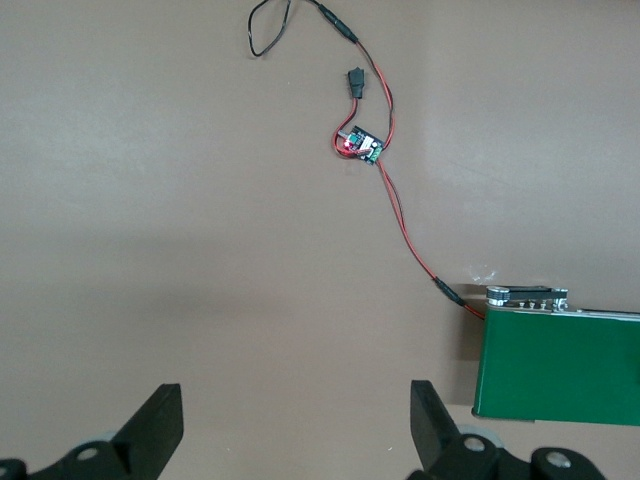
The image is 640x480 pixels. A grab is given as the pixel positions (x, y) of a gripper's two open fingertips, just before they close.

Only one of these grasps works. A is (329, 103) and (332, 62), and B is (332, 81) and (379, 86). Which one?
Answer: B

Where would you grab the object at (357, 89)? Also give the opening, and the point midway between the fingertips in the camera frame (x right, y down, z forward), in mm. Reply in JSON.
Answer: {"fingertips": [[340, 85], [370, 84]], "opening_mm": 41, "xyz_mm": [44, -217, 525]}

